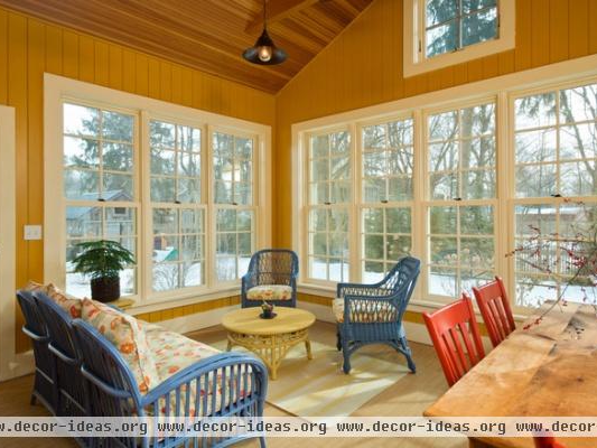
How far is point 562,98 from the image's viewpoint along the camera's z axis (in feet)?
10.3

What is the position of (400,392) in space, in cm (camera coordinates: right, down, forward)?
(76, 126, 272)

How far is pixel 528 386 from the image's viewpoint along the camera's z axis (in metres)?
1.17

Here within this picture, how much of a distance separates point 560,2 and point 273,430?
401cm

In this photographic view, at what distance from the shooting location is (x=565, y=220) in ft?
10.2

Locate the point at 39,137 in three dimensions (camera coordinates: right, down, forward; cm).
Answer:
(-228, -77, 325)

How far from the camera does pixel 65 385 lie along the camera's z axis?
86.5 inches

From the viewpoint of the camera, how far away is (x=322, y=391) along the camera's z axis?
274cm

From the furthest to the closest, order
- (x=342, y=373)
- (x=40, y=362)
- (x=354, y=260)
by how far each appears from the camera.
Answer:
(x=354, y=260) > (x=342, y=373) > (x=40, y=362)

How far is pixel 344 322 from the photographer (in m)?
3.14

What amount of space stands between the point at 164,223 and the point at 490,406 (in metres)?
3.78

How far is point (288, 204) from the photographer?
201 inches

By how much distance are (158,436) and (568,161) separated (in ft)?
11.9

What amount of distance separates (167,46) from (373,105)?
7.66 ft

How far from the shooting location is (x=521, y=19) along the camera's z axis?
323cm

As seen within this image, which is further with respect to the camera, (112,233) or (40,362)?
(112,233)

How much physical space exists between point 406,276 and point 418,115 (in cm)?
176

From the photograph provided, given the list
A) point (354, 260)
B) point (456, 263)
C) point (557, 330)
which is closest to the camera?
point (557, 330)

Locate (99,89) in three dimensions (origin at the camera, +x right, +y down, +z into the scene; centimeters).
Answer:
(-193, -131, 355)

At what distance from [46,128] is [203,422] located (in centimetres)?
296

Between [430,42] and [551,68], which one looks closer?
[551,68]

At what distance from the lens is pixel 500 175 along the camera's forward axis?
11.2ft

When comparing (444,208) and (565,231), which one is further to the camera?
(444,208)
